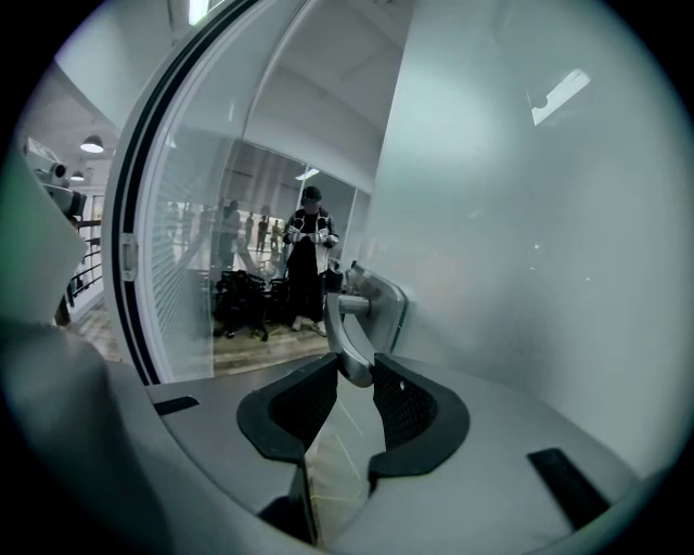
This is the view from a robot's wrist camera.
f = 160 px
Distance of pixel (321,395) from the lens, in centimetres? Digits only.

7.8

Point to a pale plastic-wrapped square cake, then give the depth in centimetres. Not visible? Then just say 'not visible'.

not visible

